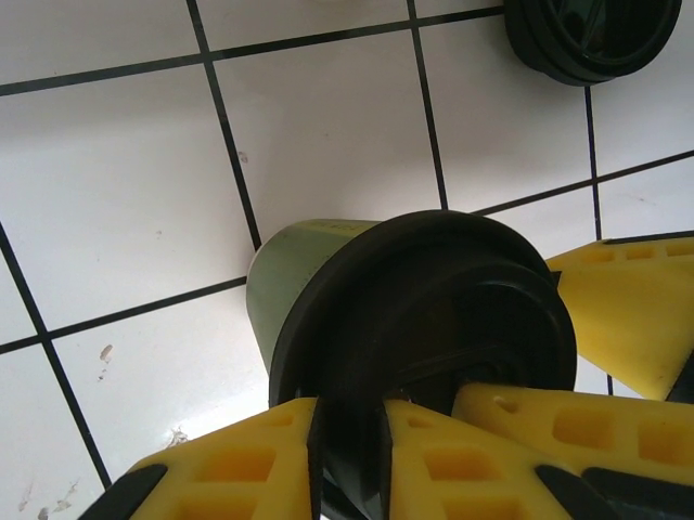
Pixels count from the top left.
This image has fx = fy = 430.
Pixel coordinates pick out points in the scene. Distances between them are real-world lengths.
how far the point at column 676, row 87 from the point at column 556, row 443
Around 0.28 m

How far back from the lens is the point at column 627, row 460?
Around 0.07 m

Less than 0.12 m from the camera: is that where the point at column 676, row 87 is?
No

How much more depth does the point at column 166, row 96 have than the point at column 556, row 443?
Around 0.11 m

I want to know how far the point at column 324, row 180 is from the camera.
Around 0.21 m

